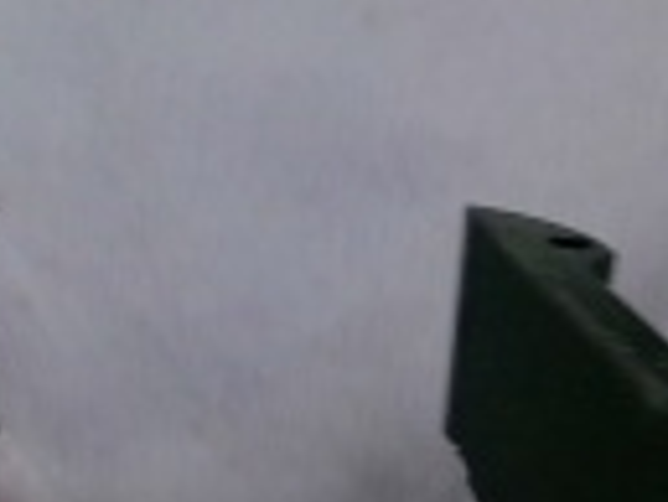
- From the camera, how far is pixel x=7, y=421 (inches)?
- Approx. 5.0 inches.
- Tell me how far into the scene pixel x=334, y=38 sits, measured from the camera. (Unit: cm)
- Approx. 19.5 centimetres.
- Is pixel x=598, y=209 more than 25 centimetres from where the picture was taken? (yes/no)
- No.
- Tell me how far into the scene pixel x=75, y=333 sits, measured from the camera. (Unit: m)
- Approx. 0.139 metres.
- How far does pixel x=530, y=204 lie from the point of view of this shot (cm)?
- Approx. 18.5 centimetres.
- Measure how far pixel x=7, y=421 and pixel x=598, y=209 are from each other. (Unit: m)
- Approx. 0.103 metres.
